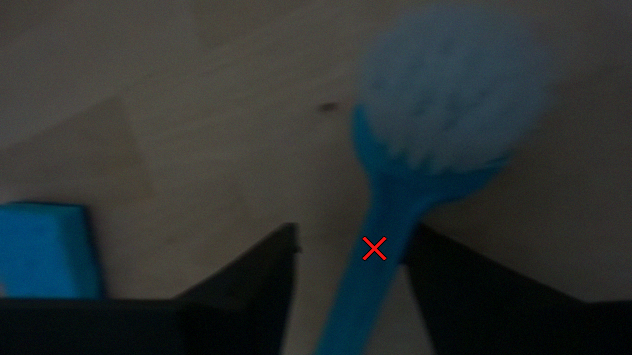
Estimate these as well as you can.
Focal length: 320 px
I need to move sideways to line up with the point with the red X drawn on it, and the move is 7 millimetres right.
